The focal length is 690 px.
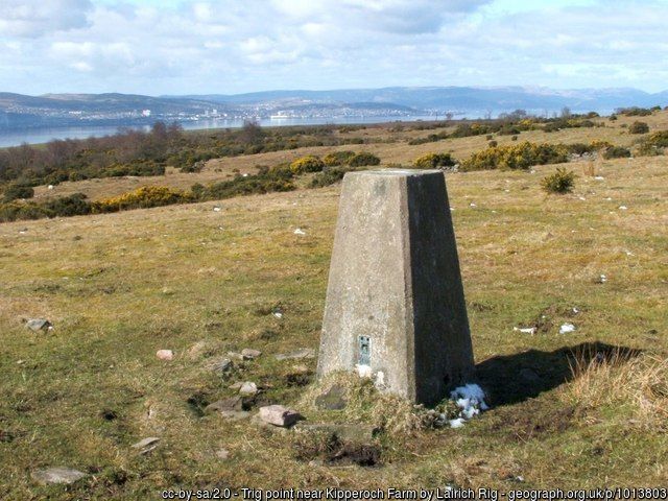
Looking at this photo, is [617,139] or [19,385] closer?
[19,385]

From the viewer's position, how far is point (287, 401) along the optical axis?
327 inches

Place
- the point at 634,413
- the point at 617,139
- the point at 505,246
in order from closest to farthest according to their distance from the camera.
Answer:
the point at 634,413 → the point at 505,246 → the point at 617,139

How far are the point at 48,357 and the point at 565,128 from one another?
49.0 m

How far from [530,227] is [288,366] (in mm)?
11515

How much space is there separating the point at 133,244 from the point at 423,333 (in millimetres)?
14757

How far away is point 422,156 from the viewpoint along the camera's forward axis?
45.4m

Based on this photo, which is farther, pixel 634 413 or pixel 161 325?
pixel 161 325

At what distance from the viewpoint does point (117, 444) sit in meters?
7.00

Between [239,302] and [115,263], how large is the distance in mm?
6254

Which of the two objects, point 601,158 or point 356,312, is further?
point 601,158

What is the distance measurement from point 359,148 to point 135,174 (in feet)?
62.4

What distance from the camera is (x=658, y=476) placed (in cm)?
565

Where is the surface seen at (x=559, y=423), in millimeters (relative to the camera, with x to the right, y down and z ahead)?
(2304, 1761, 7066)

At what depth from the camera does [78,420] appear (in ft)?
25.3

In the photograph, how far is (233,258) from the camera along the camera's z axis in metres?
17.9

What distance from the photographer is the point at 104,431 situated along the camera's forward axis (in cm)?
736

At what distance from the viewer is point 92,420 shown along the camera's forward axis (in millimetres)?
7730

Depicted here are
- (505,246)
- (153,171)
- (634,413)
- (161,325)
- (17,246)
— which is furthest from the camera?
(153,171)

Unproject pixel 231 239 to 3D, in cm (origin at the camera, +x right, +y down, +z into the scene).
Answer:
(-303, -32, 2041)

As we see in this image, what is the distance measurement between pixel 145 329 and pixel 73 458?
543cm

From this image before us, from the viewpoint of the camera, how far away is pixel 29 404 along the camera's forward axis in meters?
8.44

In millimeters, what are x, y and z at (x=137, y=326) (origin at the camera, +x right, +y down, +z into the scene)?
(-3475, 1337, 12242)
